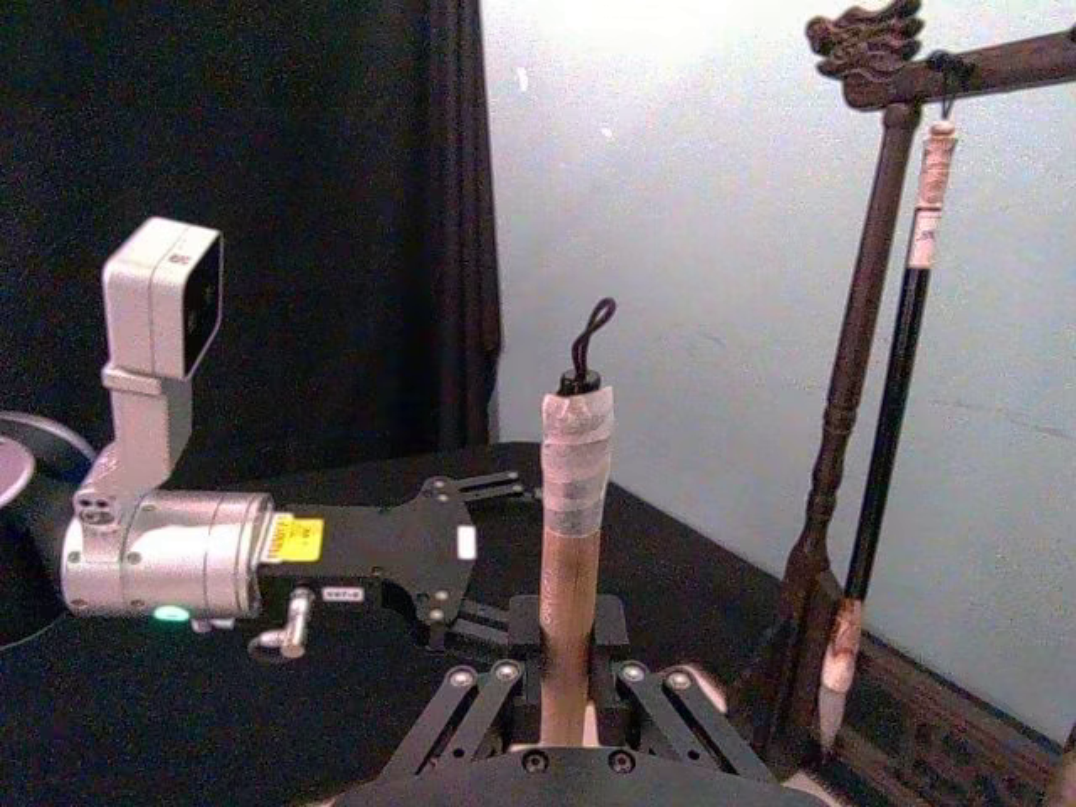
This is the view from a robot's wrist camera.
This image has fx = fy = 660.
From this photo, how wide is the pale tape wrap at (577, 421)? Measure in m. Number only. 0.013
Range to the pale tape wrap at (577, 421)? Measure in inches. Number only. 4.6
